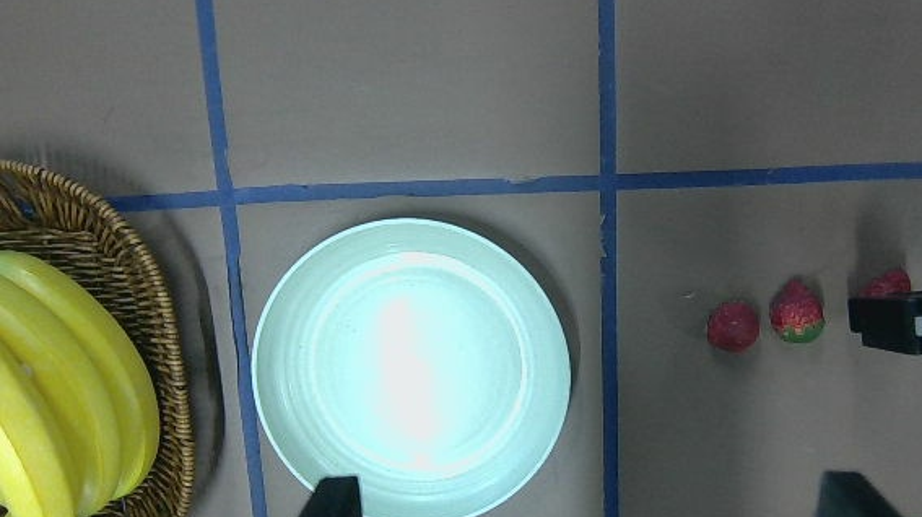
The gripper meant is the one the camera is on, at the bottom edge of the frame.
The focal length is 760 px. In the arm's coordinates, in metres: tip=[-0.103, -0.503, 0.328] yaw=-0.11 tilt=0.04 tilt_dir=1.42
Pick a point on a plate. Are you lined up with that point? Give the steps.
Plate: pixel (413, 364)
Spot straight below the gripper: (563, 287)
Offset right in the image ≈ -0.096 m
Offset up in the image ≈ -0.048 m
Image right, in the arm's axes = (cos(yaw), sin(yaw)) = (cos(-0.11), sin(-0.11)) = (0.994, -0.110)
Image up, in the arm's axes = (-sin(yaw), cos(yaw)) = (0.110, 0.994)
Move = offset right * image right + offset up * image up = -0.096 * (0.994, -0.110) + (-0.048) * (0.110, 0.994) = (-0.101, -0.037) m
Target = tip + move = (-0.103, -0.503) + (-0.101, -0.037) = (-0.204, -0.540) m
Length of the move = sqrt((-0.101)^2 + (-0.037)^2) = 0.108 m
Lined up (within 0.02 m)? 0.108 >= 0.02, so no
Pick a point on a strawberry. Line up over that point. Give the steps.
Strawberry: pixel (797, 311)
Spot straight below the gripper: (563, 287)
Offset right in the image ≈ 0.139 m
Offset up in the image ≈ -0.012 m
Image right, in the arm's axes = (cos(yaw), sin(yaw)) = (cos(-0.11), sin(-0.11)) = (0.994, -0.110)
Image up, in the arm's axes = (-sin(yaw), cos(yaw)) = (0.110, 0.994)
Move = offset right * image right + offset up * image up = 0.139 * (0.994, -0.110) + (-0.012) * (0.110, 0.994) = (0.137, -0.027) m
Target = tip + move = (-0.103, -0.503) + (0.137, -0.027) = (0.034, -0.530) m
Length of the move = sqrt(0.137^2 + (-0.027)^2) = 0.140 m
Lined up before the move (within 0.02 m)? 0.140 >= 0.02, so no
